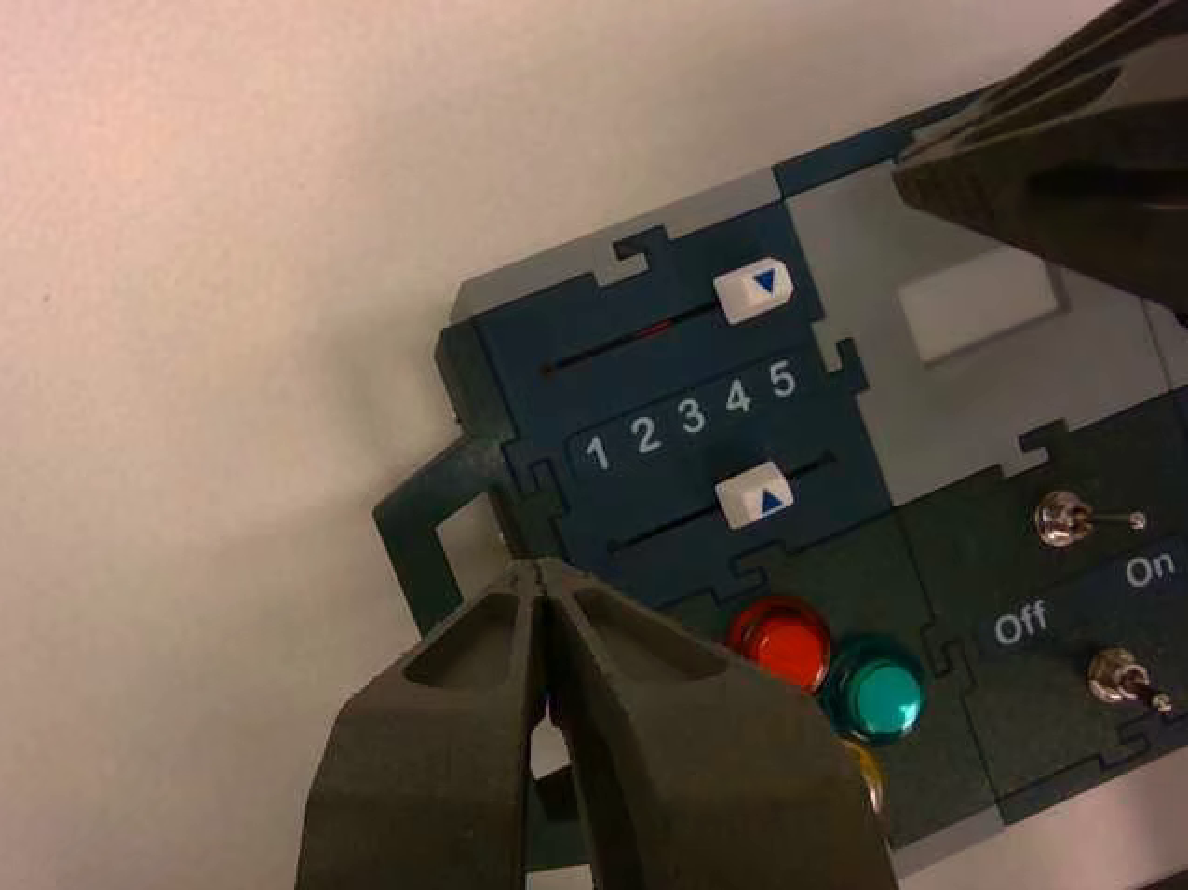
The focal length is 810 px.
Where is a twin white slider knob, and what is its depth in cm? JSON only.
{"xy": [755, 499], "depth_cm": 22.4}
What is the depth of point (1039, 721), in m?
0.250
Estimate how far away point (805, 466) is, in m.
0.240
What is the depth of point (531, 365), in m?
0.232
